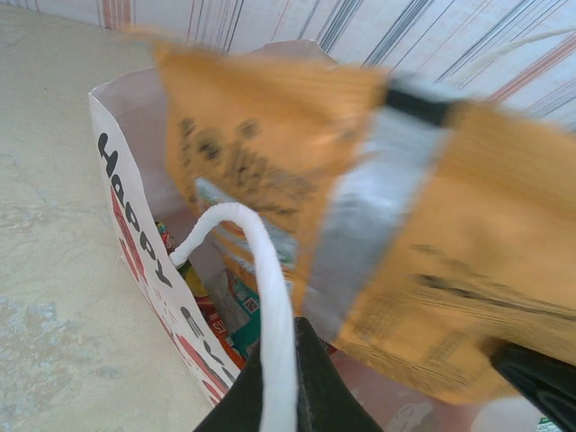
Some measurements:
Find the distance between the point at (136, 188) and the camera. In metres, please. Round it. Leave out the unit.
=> 0.14
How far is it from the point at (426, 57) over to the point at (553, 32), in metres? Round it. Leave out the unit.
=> 0.17
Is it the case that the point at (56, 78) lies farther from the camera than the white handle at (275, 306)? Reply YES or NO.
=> YES
